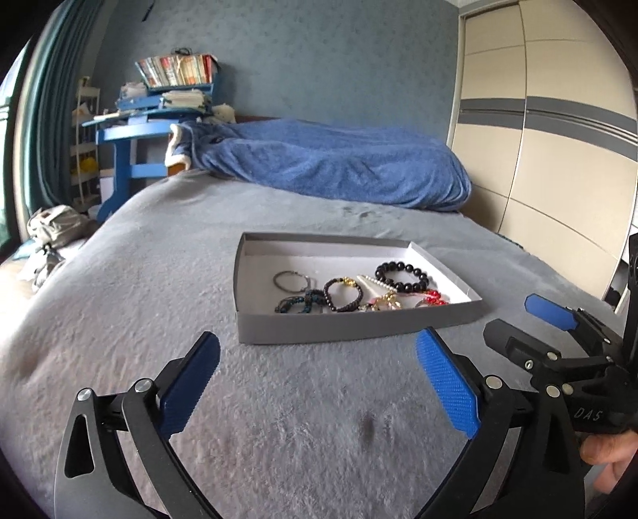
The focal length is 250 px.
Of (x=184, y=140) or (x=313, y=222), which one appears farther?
(x=184, y=140)

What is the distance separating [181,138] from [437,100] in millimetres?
1958

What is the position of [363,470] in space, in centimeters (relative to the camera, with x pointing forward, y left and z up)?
(11.1, -2.8, -12.9)

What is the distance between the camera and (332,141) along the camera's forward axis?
3.506ft

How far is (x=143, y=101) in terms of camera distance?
104.3 cm

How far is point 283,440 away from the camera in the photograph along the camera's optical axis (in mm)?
127

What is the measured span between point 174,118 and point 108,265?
1196mm

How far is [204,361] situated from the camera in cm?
9.0

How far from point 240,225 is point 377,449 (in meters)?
0.436

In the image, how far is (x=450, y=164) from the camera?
38.18 inches

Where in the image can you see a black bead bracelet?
(402, 275)

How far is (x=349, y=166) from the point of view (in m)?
0.954

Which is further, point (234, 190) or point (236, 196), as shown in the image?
point (234, 190)

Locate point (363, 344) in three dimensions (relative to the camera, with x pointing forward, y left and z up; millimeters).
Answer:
(222, -42, -77)

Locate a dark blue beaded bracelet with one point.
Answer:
(298,303)

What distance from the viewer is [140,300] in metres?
0.211

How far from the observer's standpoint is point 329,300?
0.860 ft

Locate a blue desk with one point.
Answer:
(127,135)

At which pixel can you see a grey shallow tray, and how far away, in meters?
(351, 323), 0.210 meters

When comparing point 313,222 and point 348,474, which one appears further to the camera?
point 313,222

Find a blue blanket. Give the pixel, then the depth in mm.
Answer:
(331, 167), 937 mm

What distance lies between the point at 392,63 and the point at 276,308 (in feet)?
6.768

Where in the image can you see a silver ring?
(290, 281)
